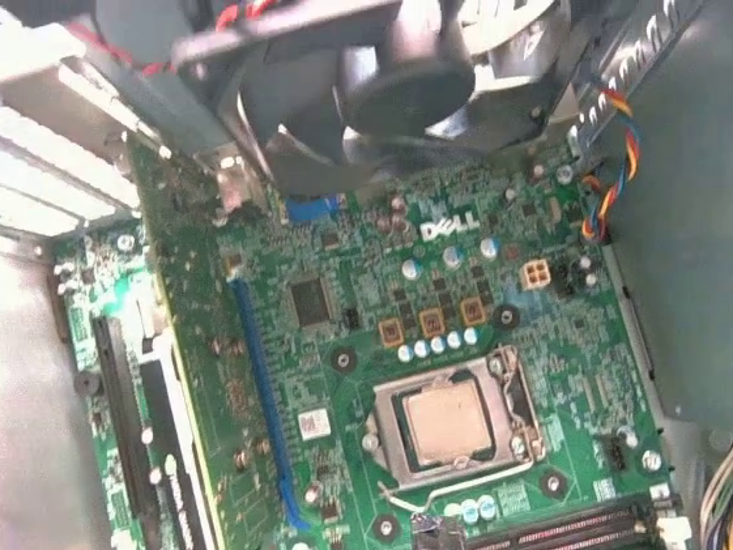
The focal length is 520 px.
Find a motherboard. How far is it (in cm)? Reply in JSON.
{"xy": [312, 372], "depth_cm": 23.3}
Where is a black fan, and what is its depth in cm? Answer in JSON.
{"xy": [349, 94], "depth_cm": 12.9}
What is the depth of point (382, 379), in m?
0.232
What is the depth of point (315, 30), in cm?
10.0
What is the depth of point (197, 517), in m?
0.159
